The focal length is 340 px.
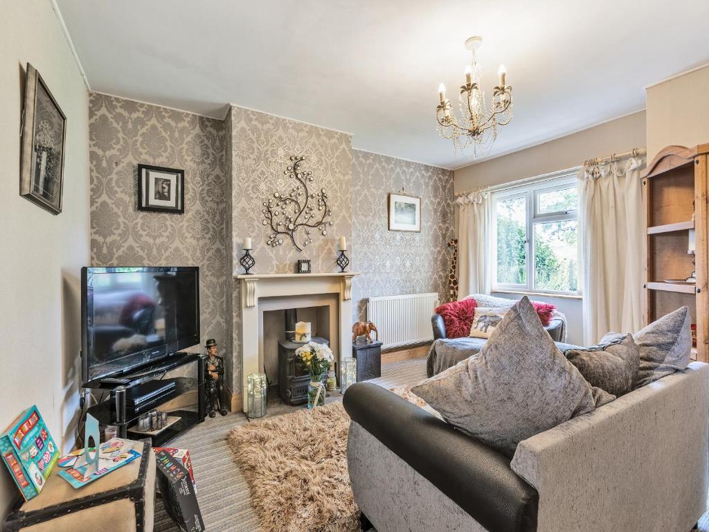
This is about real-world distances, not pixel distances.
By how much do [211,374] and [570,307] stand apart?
3713 mm

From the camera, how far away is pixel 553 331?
3.14 metres

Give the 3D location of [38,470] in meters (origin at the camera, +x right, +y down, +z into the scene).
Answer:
(-1.07, 0.70, 1.15)

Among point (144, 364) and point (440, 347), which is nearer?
point (144, 364)

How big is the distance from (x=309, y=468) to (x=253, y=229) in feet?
6.36

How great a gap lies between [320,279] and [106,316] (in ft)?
5.81

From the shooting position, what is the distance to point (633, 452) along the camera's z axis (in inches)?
44.5

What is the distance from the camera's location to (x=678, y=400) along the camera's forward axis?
1.32 metres

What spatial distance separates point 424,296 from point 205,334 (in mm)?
2788

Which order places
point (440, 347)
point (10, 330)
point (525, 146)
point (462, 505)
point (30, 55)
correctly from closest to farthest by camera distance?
1. point (462, 505)
2. point (10, 330)
3. point (30, 55)
4. point (440, 347)
5. point (525, 146)

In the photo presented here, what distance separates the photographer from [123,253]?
2.78 meters

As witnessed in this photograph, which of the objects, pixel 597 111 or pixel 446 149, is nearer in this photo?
pixel 597 111

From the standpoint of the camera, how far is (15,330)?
123 centimetres

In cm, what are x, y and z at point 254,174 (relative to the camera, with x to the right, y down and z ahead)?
(-89, -81, 301)

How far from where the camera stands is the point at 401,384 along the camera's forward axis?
3.51m

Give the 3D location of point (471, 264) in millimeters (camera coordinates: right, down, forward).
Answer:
(1600, -24, 4598)

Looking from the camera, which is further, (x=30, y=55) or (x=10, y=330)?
(x=30, y=55)

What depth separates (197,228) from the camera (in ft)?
10.1

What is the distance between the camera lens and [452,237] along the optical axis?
499cm

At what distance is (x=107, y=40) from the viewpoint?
207cm

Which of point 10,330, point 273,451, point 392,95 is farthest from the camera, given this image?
point 392,95

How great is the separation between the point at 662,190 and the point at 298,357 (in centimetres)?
325

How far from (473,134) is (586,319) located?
2433 mm
